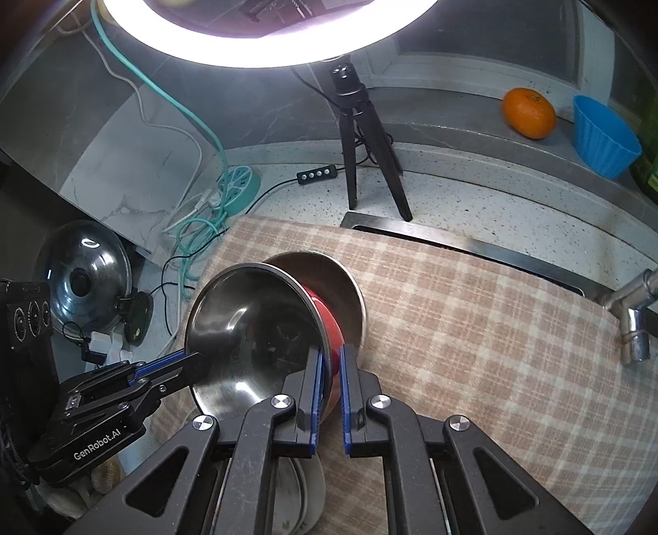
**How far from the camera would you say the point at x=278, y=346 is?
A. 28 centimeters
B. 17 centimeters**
B

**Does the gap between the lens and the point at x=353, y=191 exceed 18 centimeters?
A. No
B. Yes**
B

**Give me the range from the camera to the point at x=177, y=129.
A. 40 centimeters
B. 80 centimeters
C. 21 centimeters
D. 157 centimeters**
A

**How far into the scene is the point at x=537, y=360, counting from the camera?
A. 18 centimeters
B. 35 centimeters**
A

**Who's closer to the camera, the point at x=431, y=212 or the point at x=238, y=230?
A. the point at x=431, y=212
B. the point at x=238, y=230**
A

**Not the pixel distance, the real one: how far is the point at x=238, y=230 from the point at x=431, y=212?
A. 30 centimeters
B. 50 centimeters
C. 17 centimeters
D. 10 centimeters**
A

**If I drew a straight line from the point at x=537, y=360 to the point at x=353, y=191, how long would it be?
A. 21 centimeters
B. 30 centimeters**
B

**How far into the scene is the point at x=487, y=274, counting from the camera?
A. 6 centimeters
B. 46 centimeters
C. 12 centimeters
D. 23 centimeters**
D

